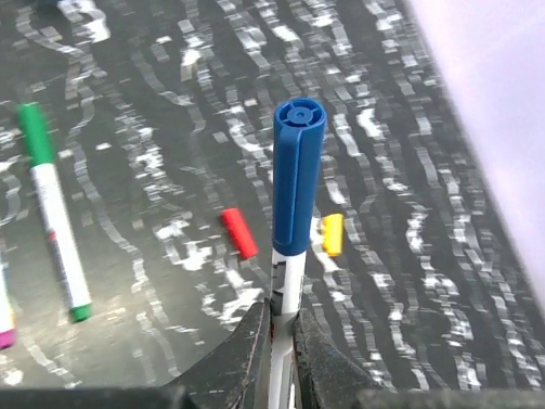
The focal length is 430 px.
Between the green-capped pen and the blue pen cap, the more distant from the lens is the green-capped pen.
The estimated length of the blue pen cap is four centimetres.
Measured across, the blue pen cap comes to one centimetre.
